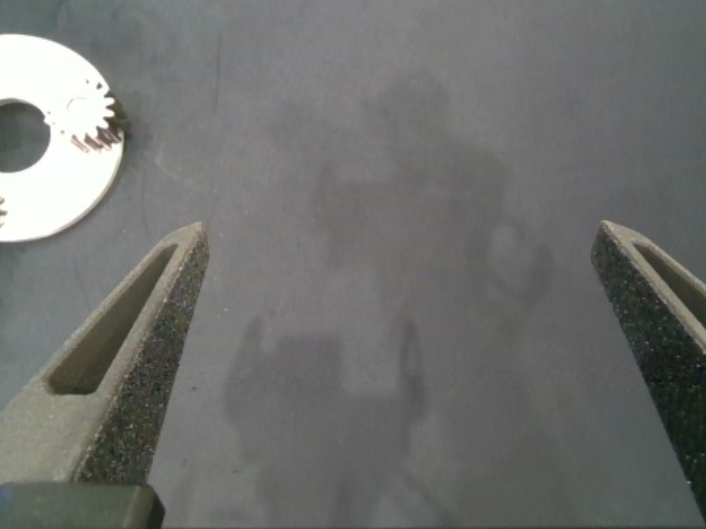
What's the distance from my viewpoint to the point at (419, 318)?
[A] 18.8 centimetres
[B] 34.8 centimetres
B
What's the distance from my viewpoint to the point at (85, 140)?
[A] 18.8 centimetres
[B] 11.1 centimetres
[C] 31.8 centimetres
C
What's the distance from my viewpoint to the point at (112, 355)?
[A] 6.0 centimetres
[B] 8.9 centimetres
B
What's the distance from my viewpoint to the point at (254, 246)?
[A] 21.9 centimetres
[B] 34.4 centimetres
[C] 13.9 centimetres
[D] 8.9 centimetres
B
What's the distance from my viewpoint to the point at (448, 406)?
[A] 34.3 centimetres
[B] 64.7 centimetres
A
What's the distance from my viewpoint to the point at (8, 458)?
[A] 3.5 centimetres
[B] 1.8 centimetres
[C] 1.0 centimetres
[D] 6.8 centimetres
D
